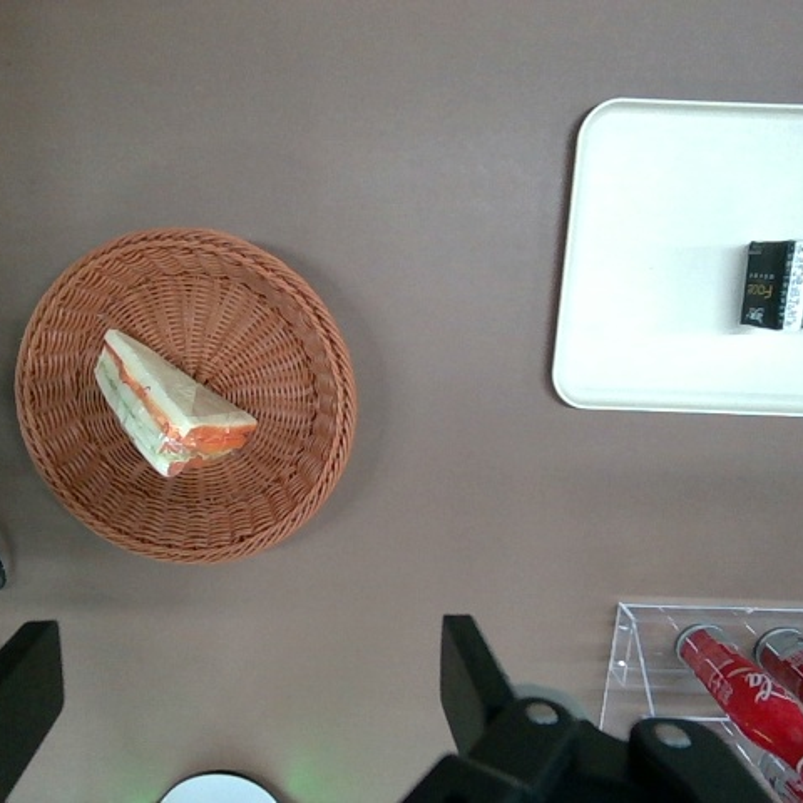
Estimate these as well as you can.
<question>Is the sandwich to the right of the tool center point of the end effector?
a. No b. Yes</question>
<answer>a.</answer>
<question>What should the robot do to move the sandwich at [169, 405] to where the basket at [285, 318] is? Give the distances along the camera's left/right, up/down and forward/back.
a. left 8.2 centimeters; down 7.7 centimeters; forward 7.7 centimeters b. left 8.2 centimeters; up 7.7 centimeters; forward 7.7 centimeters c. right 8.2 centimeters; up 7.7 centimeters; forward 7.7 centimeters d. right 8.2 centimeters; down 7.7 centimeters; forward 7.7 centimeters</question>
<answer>c.</answer>
